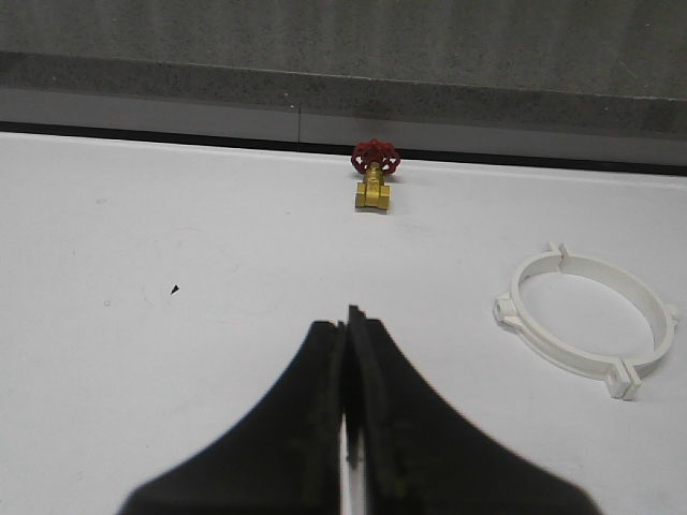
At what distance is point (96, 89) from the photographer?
57.7cm

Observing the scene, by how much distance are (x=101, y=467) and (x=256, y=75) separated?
15.36 inches

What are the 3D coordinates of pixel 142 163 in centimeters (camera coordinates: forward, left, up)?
(58.3, 22.3, 7.7)

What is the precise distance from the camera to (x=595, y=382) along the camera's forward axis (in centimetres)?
39.1

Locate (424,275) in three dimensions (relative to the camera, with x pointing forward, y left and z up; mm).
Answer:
(471, -72, -37)

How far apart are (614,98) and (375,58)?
258 millimetres

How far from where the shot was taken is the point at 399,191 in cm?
56.8

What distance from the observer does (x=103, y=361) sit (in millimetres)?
385

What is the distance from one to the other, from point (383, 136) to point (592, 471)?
0.39 metres

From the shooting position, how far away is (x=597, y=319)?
0.44 m

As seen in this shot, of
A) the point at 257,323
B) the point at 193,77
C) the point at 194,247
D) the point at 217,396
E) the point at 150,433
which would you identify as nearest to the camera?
the point at 150,433

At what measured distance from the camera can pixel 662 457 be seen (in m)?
0.35

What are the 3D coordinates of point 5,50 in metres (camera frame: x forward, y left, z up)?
(0.554, 0.354, 0.191)

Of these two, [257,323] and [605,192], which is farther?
[605,192]

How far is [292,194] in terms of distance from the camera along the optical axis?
55.5cm

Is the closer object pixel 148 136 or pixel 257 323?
pixel 257 323

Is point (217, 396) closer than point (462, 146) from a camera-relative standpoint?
Yes

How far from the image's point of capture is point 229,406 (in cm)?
36.2

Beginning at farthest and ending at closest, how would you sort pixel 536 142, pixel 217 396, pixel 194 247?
pixel 536 142
pixel 194 247
pixel 217 396

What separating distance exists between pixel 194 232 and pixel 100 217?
0.09m

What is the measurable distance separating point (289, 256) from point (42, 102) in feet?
1.15

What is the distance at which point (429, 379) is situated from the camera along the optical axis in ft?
1.27

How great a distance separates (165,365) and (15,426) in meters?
0.10
